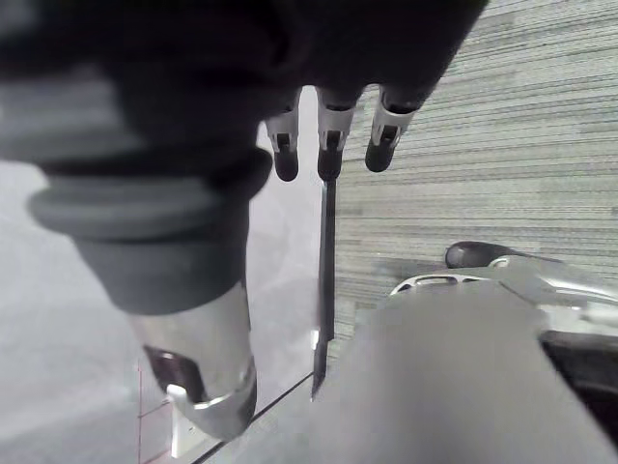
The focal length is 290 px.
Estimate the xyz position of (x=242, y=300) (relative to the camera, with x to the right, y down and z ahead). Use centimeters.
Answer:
(-1.4, 1.4, 7.1)

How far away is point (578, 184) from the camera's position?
482 millimetres

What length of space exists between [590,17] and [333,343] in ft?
2.566

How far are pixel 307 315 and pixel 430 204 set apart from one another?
347 millimetres

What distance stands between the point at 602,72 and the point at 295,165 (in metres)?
0.634

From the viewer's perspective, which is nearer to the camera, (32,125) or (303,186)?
(32,125)

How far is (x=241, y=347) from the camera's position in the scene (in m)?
0.071

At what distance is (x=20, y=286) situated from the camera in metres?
0.227

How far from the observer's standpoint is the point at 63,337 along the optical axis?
0.829 feet

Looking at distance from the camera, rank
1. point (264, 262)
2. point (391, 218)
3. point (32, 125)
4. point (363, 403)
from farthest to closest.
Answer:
point (391, 218) > point (264, 262) > point (363, 403) > point (32, 125)

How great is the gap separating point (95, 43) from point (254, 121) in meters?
0.026

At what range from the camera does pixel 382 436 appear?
0.089 meters

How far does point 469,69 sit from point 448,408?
2.251 feet

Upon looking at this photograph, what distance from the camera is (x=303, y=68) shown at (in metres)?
0.059

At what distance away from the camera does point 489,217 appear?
1.799 feet

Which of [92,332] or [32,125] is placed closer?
[32,125]

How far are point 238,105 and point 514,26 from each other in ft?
2.418

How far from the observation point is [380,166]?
0.593ft

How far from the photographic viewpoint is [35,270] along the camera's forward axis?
23.5cm

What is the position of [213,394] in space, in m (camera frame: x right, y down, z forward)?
(-0.020, 0.036, 0.068)

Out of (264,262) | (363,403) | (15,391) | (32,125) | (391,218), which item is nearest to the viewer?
(32,125)

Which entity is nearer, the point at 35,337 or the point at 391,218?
the point at 35,337

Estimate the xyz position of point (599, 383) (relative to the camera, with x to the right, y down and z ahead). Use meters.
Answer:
(0.110, 0.052, 0.105)
